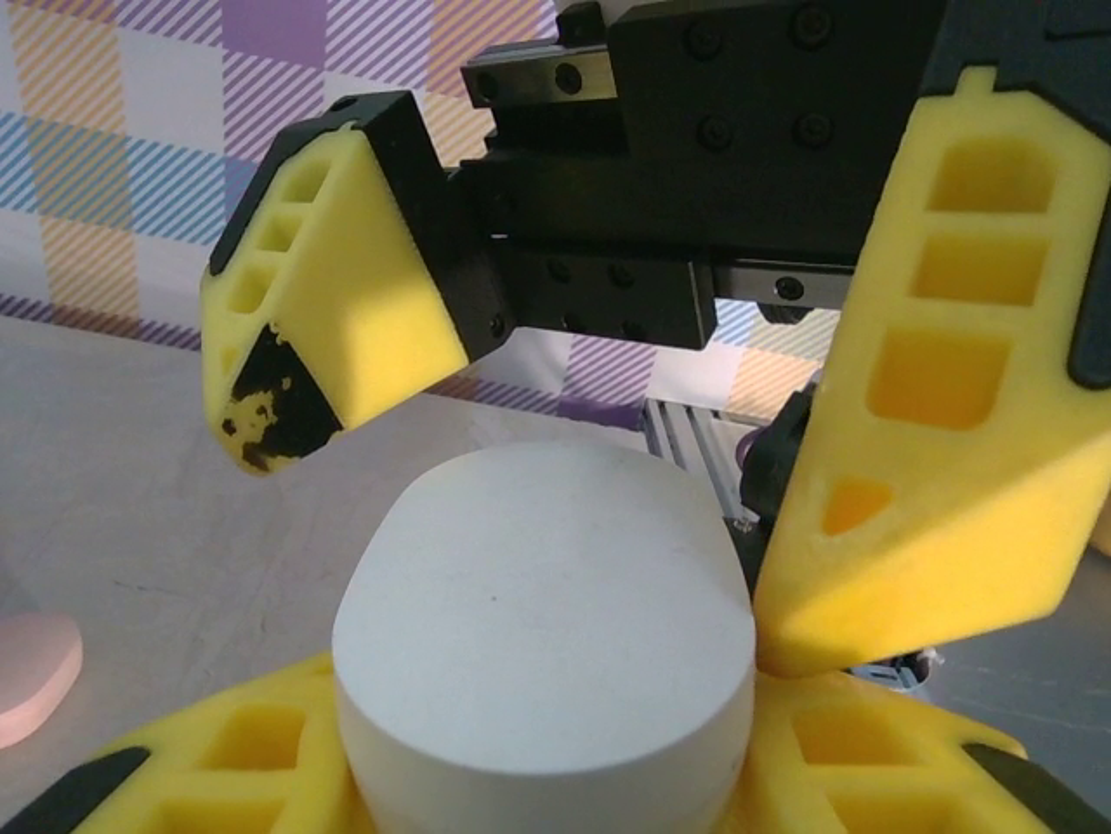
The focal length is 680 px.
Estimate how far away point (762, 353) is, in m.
0.704
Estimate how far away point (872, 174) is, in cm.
10.7
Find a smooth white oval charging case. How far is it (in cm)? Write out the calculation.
Pixel: (545, 635)
Endpoints: (334, 638), (754, 638)
Apparent size = 754 − 334 = 420 px
Physical size ≈ 3.7 cm
Distance from the camera = focal length × physical size ÷ apparent size = 680 × 3.7 ÷ 420 = 6.0 cm
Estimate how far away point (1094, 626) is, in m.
0.509
